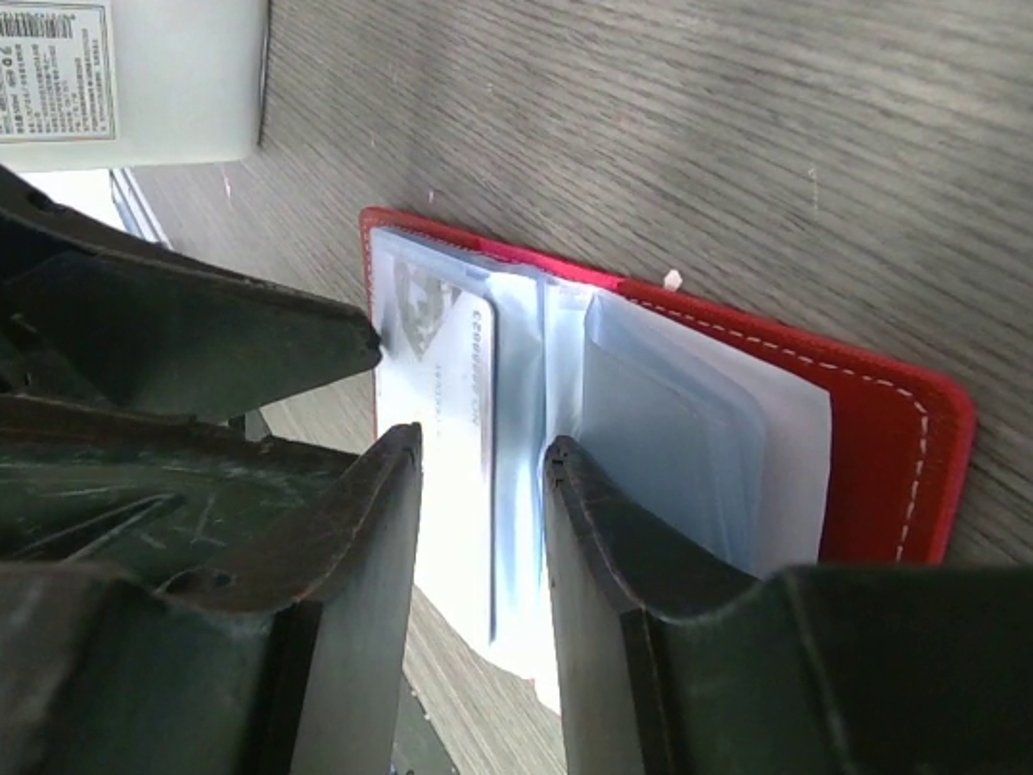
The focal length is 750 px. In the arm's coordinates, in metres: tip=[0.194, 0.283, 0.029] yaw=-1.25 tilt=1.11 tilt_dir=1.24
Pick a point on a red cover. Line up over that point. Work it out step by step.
Red cover: pixel (901, 419)
Going straight down, the gripper lands at: (499, 441)
Offset right in the image ≈ 0.072 m
Offset up in the image ≈ 0.028 m
Image right, in the arm's axes = (cos(yaw), sin(yaw)) = (cos(-1.25), sin(-1.25)) = (0.315, -0.949)
Image up, in the arm's axes = (-sin(yaw), cos(yaw)) = (0.949, 0.315)
Move = offset right × image right + offset up × image up = 0.072 × (0.315, -0.949) + 0.028 × (0.949, 0.315) = (0.049, -0.060) m
Goal = tip + move = (0.194, 0.283) + (0.049, -0.060) = (0.243, 0.223) m
Distance to move = √(0.049² + (-0.060)²) = 0.077 m
Already lined up (within 0.02 m)? 0.077 ≥ 0.02, so no
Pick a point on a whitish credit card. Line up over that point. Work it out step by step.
Whitish credit card: pixel (437, 328)
Going straight down, the gripper lands at: (499, 441)
Offset right in the image ≈ -0.022 m
Offset up in the image ≈ 0.019 m
Image right, in the arm's axes = (cos(yaw), sin(yaw)) = (cos(-1.25), sin(-1.25)) = (0.315, -0.949)
Image up, in the arm's axes = (-sin(yaw), cos(yaw)) = (0.949, 0.315)
Move = offset right × image right + offset up × image up = -0.022 × (0.315, -0.949) + 0.019 × (0.949, 0.315) = (0.011, 0.027) m
Goal = tip + move = (0.194, 0.283) + (0.011, 0.027) = (0.205, 0.310) m
Distance to move = √(0.011² + 0.027²) = 0.029 m
Already lined up (within 0.02 m)? 0.029 ≥ 0.02, so no
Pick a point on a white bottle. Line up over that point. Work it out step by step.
White bottle: pixel (79, 39)
Going straight down, the gripper lands at: (499, 441)
Offset right in the image ≈ -0.158 m
Offset up in the image ≈ 0.086 m
Image right, in the arm's axes = (cos(yaw), sin(yaw)) = (cos(-1.25), sin(-1.25)) = (0.315, -0.949)
Image up, in the arm's axes = (-sin(yaw), cos(yaw)) = (0.949, 0.315)
Move = offset right × image right + offset up × image up = -0.158 × (0.315, -0.949) + 0.086 × (0.949, 0.315) = (0.032, 0.177) m
Goal = tip + move = (0.194, 0.283) + (0.032, 0.177) = (0.226, 0.460) m
Distance to move = √(0.032² + 0.177²) = 0.180 m
Already lined up (within 0.02 m)? 0.180 ≥ 0.02, so no
